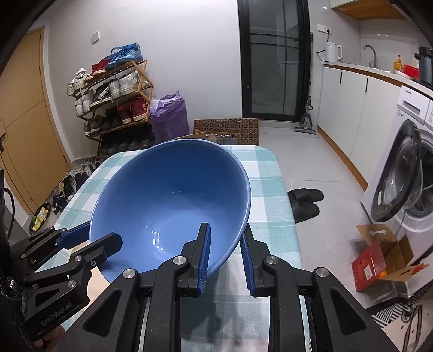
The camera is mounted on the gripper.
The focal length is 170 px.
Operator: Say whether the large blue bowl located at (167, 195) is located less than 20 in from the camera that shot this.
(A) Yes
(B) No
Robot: A
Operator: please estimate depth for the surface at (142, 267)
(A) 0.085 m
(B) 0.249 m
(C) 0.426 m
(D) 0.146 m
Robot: D
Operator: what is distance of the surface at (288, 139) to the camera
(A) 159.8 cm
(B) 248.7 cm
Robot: A
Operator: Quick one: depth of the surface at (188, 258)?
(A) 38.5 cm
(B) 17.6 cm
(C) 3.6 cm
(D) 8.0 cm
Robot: D
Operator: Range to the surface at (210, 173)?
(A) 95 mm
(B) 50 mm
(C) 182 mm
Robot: C
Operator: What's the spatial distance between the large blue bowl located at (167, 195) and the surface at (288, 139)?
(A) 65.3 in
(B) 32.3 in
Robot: A
